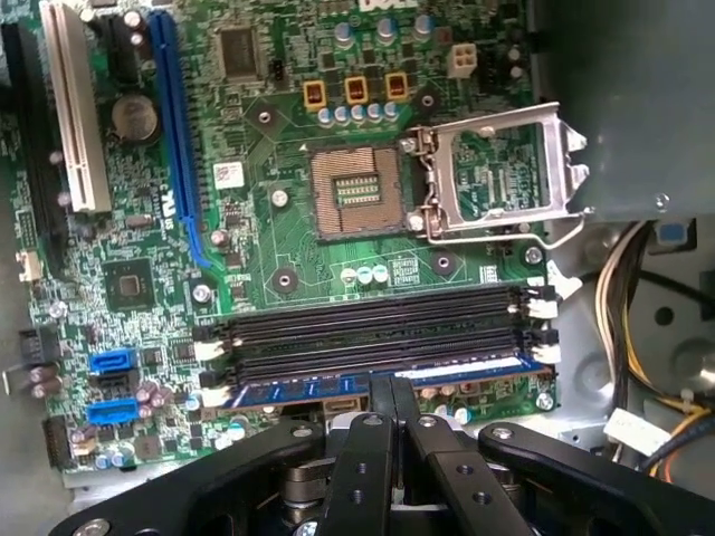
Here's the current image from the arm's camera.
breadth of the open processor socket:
39 millimeters
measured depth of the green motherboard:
204 millimeters
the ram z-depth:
190 millimeters
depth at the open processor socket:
203 millimeters
